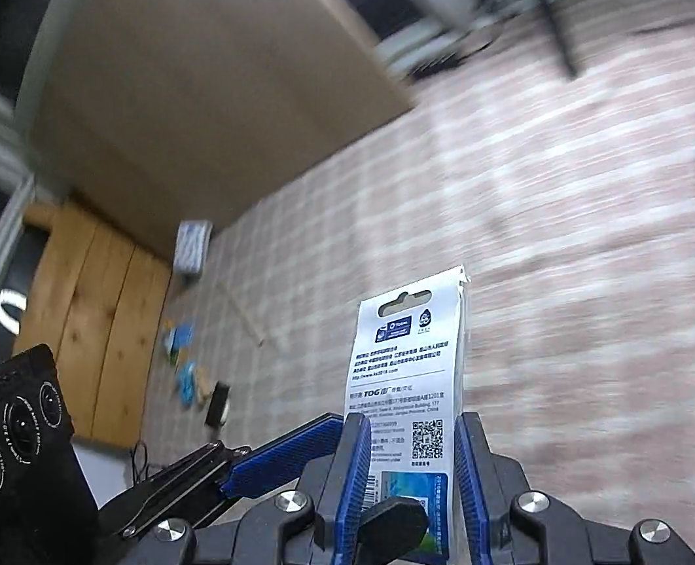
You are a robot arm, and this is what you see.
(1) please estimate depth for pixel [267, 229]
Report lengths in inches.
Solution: around 20.2in
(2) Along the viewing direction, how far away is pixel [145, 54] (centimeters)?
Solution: around 39.2cm
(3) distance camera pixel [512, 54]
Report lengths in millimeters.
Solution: around 336mm
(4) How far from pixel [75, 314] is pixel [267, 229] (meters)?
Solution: around 0.412m
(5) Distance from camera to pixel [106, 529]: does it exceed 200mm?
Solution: no
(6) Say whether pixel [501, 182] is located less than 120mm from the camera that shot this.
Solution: no
